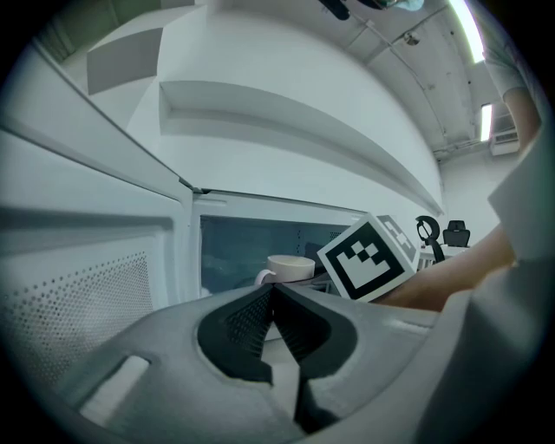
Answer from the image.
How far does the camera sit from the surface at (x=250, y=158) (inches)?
Looks like 20.9 inches.
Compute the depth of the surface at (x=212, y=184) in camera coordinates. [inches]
That's 18.8 inches.
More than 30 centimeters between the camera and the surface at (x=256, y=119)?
yes
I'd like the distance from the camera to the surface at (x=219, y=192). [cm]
Roughly 16.1 centimeters.
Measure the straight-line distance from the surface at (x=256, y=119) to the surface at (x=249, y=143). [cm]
The distance is about 14.8 centimeters.
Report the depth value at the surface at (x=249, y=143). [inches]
The camera is 20.8 inches from the surface at (x=249, y=143).
